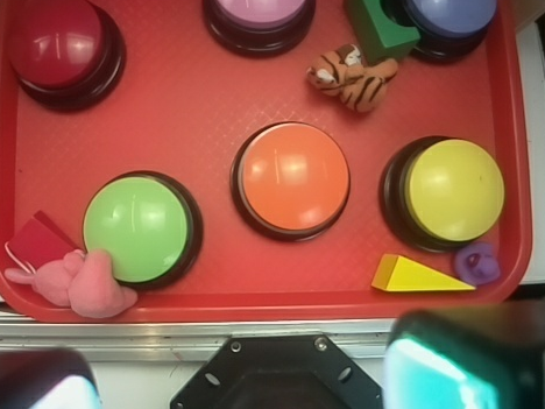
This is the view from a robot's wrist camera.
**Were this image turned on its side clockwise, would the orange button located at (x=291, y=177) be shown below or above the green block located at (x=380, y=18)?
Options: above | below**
above

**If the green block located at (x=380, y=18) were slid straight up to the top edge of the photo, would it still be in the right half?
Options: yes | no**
yes

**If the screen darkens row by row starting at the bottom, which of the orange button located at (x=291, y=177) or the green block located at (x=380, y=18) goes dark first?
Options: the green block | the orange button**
the orange button

